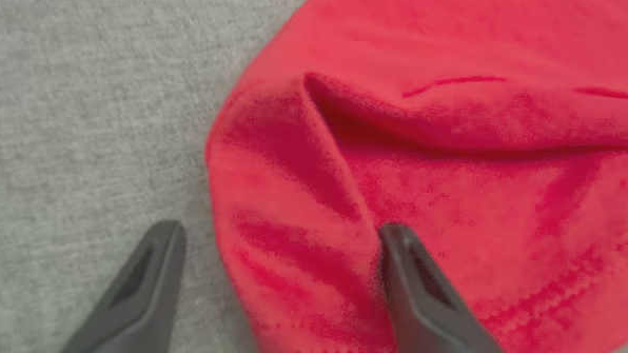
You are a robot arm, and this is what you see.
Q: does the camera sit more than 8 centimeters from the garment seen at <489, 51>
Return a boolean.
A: True
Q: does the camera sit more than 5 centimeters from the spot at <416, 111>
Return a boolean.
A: True
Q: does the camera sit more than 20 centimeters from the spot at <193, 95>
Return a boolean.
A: False
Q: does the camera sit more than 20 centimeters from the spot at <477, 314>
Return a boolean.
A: False
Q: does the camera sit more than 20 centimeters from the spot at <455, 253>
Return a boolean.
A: False
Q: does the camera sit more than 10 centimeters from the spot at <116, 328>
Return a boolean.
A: False
